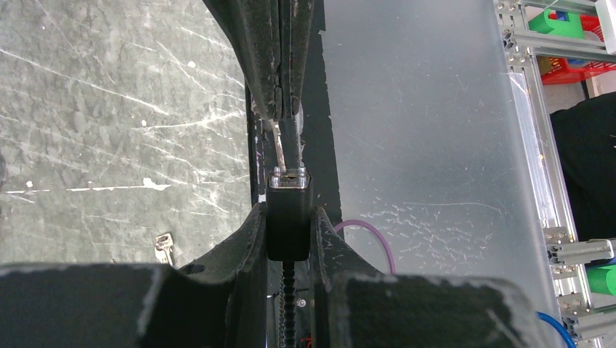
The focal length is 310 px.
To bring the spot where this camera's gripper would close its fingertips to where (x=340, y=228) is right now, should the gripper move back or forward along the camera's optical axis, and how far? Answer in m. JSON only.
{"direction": "forward", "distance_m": 0.296}

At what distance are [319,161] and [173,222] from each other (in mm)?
215

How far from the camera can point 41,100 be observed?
1.249ft

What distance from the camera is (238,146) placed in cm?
43.7

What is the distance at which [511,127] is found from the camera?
1.929 ft

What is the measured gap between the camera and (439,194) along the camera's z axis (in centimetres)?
51.0

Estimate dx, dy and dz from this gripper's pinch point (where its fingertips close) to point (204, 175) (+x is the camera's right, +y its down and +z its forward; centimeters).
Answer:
(-13.1, -1.8, 26.8)

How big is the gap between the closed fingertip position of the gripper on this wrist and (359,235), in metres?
0.33

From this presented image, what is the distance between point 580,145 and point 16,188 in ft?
3.61

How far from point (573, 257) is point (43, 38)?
873mm

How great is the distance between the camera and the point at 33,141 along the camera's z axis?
14.58 inches

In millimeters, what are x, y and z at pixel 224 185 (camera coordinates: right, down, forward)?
(-112, 12, 422)

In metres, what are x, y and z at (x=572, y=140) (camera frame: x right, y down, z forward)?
(0.674, -0.091, 0.787)

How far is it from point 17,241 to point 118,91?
20.9 centimetres

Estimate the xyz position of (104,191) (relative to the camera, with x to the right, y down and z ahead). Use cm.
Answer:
(-24.9, 1.9, 38.1)

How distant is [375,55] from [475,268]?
15.25 inches

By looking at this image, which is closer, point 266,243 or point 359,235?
point 266,243

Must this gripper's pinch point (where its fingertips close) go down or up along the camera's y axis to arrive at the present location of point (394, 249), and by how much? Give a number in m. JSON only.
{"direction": "down", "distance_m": 0.093}

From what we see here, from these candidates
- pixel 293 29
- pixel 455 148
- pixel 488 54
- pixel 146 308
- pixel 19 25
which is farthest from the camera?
pixel 488 54

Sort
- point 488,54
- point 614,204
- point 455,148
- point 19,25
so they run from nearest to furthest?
point 19,25
point 455,148
point 488,54
point 614,204

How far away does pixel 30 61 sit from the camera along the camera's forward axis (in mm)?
385

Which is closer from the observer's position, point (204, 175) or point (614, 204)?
point (204, 175)

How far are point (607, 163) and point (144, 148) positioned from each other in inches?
38.53

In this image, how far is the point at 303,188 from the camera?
11.8 centimetres

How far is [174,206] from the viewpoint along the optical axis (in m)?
0.40

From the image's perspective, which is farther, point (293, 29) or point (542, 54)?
point (542, 54)

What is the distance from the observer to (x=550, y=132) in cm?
61.5
